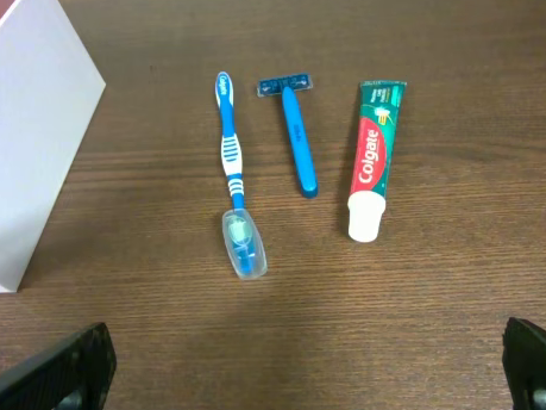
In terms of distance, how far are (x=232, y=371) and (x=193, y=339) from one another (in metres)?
0.027

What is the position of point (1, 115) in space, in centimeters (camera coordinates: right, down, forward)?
(-15.1, -5.0, 22.4)

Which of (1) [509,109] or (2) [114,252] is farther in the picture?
(1) [509,109]

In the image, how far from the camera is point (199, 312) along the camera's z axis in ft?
0.695

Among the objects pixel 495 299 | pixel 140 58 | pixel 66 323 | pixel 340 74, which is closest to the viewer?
pixel 495 299

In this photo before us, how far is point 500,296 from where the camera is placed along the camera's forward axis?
195 mm

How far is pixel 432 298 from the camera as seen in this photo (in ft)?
0.654

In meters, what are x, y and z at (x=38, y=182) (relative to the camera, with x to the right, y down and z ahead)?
(-0.148, -0.014, 0.252)

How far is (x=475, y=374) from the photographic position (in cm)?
17.6

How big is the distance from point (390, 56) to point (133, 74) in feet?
0.735

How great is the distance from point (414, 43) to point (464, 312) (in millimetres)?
240

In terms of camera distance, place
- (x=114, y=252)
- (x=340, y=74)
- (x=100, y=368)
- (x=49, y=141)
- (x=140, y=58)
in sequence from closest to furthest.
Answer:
(x=100, y=368) < (x=114, y=252) < (x=49, y=141) < (x=340, y=74) < (x=140, y=58)

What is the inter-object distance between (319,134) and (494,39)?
187 mm

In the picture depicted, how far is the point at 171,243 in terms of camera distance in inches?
9.45

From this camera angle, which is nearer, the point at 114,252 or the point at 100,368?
the point at 100,368

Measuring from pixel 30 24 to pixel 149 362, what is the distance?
21.8 cm

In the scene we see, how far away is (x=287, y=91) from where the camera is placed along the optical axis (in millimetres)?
286

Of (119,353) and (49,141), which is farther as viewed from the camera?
(49,141)

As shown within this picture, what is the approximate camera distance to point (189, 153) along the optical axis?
282 mm

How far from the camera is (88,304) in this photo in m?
0.223

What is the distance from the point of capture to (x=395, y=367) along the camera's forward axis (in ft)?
0.599

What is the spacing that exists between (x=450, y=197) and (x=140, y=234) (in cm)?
19.4

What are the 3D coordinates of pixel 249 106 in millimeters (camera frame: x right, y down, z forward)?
(-18, -77, 304)
